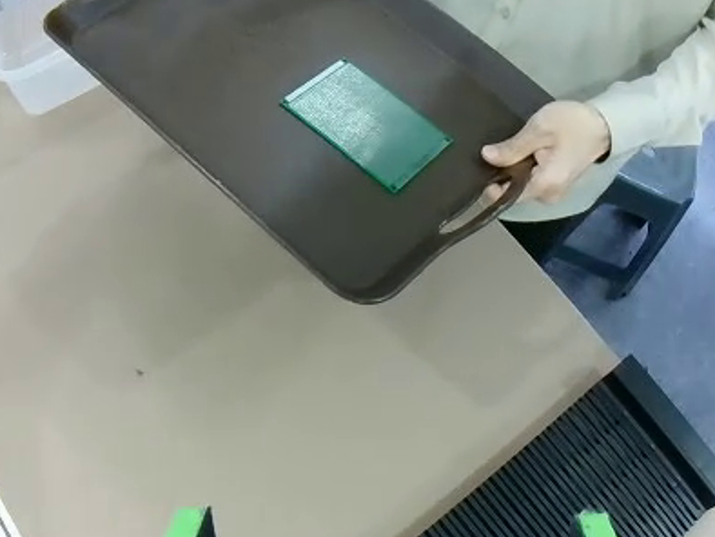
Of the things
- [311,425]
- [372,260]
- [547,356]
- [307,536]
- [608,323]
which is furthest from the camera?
[608,323]

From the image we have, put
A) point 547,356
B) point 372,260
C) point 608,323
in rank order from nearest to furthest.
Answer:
point 372,260 < point 547,356 < point 608,323

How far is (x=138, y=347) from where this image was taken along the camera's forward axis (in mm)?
617

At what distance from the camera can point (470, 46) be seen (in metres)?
0.612

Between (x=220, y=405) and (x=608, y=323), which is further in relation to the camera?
(x=608, y=323)

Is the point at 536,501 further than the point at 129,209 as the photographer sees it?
No

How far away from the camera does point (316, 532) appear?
55.3cm

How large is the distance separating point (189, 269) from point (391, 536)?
0.333 metres

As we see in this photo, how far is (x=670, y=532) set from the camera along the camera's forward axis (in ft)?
1.833

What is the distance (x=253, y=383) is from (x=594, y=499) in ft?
1.145

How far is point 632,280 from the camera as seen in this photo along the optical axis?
163.2 cm

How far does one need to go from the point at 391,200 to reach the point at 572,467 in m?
0.307

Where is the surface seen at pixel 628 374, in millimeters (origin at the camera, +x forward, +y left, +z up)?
(607, -272, -102)

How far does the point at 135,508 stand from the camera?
0.545m

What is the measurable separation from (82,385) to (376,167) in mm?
349

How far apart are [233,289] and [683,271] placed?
61.91 inches

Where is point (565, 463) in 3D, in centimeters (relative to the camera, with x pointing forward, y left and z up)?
(58.1, -19.9, -18.4)

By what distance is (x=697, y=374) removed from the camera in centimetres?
163.0

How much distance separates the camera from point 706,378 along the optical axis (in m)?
1.631

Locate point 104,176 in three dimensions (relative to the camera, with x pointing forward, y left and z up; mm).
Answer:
(702, 287, 109)

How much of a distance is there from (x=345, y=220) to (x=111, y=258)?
0.946 feet

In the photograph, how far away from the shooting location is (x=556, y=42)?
25.48 inches

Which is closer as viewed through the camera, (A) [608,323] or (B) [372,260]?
(B) [372,260]
